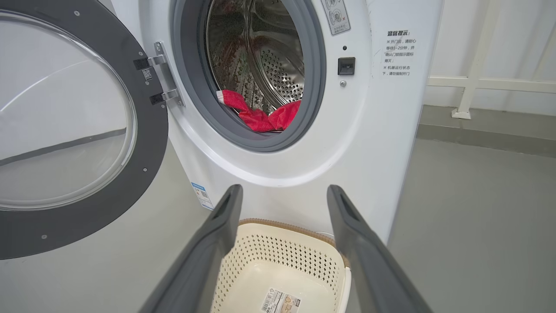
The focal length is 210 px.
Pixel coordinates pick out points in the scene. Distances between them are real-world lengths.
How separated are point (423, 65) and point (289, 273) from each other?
493 mm

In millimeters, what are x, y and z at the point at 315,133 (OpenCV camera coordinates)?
(62, -70, 359)

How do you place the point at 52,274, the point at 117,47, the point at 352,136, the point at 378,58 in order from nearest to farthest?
the point at 378,58, the point at 352,136, the point at 117,47, the point at 52,274

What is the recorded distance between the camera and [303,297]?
1.581 feet

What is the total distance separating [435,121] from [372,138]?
0.879 metres

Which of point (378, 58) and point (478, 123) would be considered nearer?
point (378, 58)

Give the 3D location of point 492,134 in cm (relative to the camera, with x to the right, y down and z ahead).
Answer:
(84.9, -16.0, 81.0)

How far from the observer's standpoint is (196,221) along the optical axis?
0.726m

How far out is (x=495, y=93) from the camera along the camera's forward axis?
913 millimetres

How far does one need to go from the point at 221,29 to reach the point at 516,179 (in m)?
1.044

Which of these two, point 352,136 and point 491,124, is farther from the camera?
point 491,124

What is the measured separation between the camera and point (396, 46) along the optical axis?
22.3cm

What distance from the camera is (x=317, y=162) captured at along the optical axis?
0.385 m

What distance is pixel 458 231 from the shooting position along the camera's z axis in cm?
56.0

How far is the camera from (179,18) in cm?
37.2

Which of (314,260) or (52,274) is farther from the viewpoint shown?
(52,274)

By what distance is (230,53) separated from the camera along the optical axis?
0.637 meters

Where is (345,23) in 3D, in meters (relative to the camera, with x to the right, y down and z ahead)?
(0.081, -0.182, 0.250)

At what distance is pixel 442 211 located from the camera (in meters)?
0.620

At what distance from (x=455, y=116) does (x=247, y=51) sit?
0.931m

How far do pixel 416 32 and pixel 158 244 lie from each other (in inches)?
31.19

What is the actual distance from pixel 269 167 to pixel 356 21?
297mm

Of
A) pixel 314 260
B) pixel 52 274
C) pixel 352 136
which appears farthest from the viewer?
pixel 52 274
